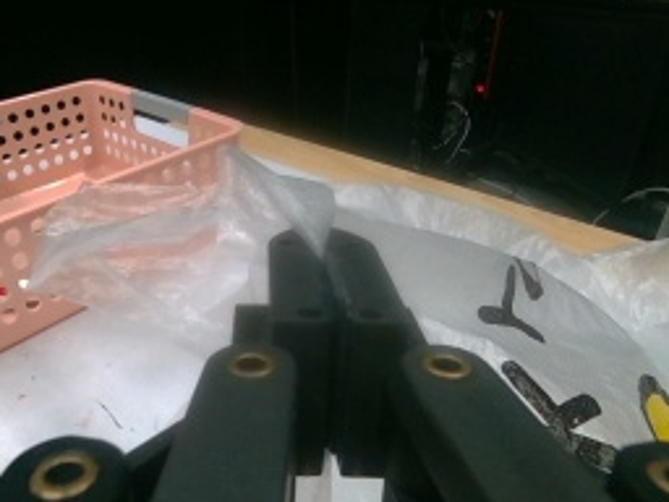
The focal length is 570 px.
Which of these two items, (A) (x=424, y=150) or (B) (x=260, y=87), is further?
(A) (x=424, y=150)

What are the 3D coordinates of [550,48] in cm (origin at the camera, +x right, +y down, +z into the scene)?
(66.3, -63.1, 185.8)

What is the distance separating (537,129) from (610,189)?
1.078ft

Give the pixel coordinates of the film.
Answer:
(163, 226)

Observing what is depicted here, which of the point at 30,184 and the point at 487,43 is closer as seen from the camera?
the point at 30,184

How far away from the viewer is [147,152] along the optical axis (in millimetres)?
474

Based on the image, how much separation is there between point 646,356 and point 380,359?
0.251 meters

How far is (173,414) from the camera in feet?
0.897

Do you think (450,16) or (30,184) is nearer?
(30,184)

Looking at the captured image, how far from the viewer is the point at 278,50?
151.1 cm

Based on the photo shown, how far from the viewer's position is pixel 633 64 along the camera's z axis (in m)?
1.623

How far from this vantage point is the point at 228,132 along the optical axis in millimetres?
388

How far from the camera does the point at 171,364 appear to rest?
0.304 m

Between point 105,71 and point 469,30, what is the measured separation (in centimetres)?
130.6

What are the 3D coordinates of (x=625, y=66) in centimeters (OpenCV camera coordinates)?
(78.8, -50.3, 165.0)

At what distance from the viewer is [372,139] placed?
5.860 feet

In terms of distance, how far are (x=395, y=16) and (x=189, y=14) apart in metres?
0.617

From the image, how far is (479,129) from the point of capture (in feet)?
6.891
